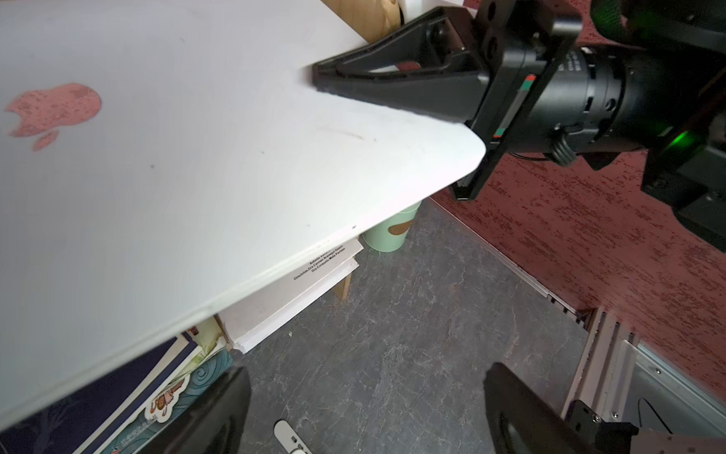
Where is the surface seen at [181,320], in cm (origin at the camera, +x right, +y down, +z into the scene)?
(-5.8, 2.8, 8.9)

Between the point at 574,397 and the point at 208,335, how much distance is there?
61.9 centimetres

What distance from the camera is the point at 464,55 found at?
0.13 metres

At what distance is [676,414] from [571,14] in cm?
76.6

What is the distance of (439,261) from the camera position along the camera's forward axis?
2.066 ft

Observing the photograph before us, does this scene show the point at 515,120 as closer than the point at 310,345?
Yes

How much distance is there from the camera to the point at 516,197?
61.5cm

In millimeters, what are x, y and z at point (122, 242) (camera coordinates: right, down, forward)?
(-85, 5, 98)

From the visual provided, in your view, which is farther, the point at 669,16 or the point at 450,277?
the point at 450,277

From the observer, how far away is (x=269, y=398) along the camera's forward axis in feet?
1.48

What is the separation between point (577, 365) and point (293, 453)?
54.3 centimetres

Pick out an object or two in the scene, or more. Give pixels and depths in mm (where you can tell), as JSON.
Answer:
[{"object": "laptop lid", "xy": [187, 181], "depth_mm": 113}, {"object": "white book", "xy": [315, 270]}, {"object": "apple logo", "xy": [52, 114], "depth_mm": 121}]

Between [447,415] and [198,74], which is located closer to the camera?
[198,74]

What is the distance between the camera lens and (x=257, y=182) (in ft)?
0.38

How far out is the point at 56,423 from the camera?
22.0cm

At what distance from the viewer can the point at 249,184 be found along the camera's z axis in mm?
115

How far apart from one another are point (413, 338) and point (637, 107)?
1.533 ft

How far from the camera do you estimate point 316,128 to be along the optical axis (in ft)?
0.44
